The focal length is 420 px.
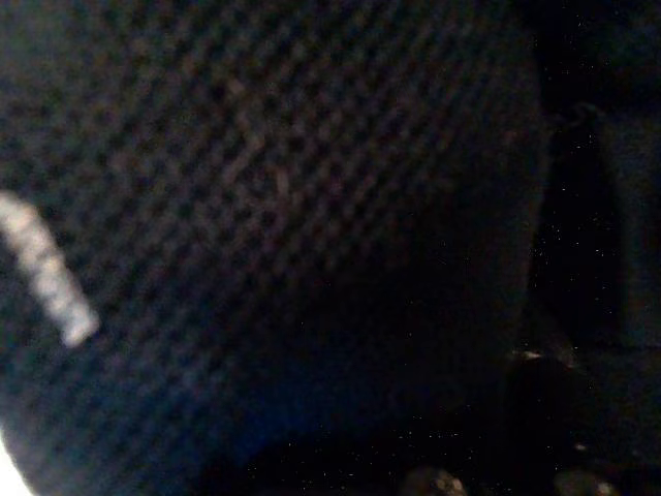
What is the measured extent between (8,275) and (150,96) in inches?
1.19

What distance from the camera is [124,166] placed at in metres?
0.06

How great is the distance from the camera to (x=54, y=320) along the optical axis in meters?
0.06

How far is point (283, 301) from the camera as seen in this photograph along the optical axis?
61 millimetres

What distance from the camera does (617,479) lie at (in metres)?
0.07

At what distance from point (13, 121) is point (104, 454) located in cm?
4.9

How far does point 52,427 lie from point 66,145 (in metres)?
0.04

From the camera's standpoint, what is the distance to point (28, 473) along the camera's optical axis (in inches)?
2.52

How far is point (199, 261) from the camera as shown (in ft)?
0.19

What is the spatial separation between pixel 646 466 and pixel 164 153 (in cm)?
9.1

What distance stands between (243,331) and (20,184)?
34 millimetres

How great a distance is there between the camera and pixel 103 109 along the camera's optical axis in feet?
0.20

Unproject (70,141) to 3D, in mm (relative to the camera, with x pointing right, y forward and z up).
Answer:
(-37, 59, 14)

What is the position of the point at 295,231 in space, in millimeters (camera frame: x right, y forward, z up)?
(-5, 59, 2)

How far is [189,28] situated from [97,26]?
10 millimetres

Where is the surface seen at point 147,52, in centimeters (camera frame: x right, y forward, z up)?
(-2.4, 5.3, 2.5)

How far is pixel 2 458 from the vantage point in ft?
0.28

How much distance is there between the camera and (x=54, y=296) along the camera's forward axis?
0.185ft
